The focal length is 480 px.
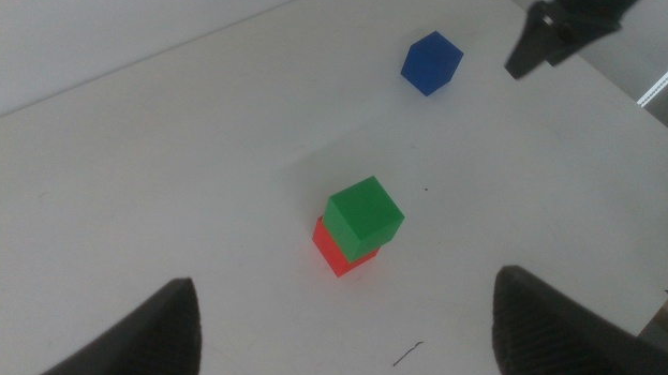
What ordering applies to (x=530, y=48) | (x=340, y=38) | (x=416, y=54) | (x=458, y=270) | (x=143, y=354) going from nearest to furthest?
(x=143, y=354), (x=530, y=48), (x=458, y=270), (x=416, y=54), (x=340, y=38)

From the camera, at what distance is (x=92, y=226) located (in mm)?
497

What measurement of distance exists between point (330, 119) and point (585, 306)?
0.358 metres

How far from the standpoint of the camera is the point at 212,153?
0.563 metres

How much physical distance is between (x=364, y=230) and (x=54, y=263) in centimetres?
30.2

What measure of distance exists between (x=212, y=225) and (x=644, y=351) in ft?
1.548

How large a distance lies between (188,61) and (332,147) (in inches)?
8.84

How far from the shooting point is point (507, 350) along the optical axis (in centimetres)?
10.9

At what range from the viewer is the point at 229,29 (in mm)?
675

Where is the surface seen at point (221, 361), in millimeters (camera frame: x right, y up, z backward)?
(-102, -158, -441)

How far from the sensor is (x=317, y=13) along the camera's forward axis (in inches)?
28.15

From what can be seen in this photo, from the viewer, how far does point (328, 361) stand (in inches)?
17.78

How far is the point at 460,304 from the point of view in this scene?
1.631ft

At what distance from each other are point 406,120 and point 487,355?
0.978 ft

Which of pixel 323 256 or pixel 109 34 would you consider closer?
pixel 323 256

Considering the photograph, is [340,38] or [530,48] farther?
[340,38]

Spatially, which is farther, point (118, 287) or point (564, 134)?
point (564, 134)

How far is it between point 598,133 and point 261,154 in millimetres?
450

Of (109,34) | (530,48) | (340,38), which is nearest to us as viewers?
(530,48)

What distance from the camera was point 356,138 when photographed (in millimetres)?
599

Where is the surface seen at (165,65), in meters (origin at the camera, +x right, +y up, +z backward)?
(-0.215, 0.156, -0.625)

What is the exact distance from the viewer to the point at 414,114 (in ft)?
2.074

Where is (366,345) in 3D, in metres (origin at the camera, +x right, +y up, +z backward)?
(0.031, -0.151, -0.464)
